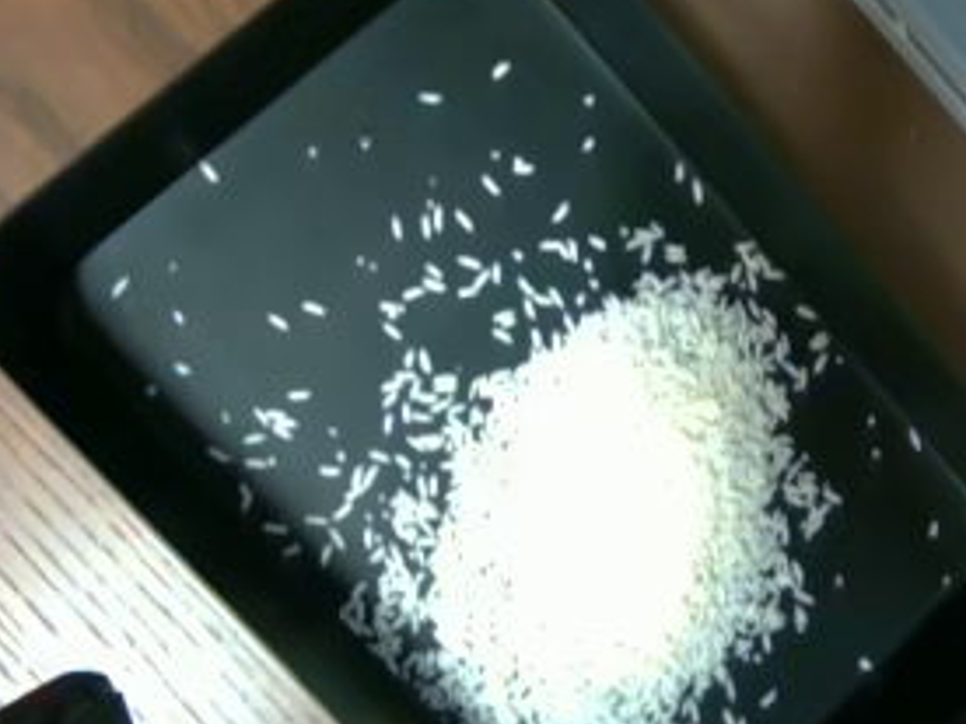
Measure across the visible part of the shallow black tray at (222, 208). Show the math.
True span ≈ 20.1 cm
Edges: (289, 663), (804, 200)
Apparent span = √((804 − 289)² + (663 − 200)²) = 693 px
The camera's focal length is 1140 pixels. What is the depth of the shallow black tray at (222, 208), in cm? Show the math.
Depth = focal length × true span ÷ apparent span = 1140 × 20.1 ÷ 693 = 33.1 cm
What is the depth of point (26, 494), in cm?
31.8
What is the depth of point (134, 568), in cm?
32.2
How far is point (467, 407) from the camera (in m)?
0.33
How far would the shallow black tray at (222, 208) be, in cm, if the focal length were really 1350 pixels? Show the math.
Depth = focal length × true span ÷ apparent span = 1350 × 20.1 ÷ 693 = 39.2 cm
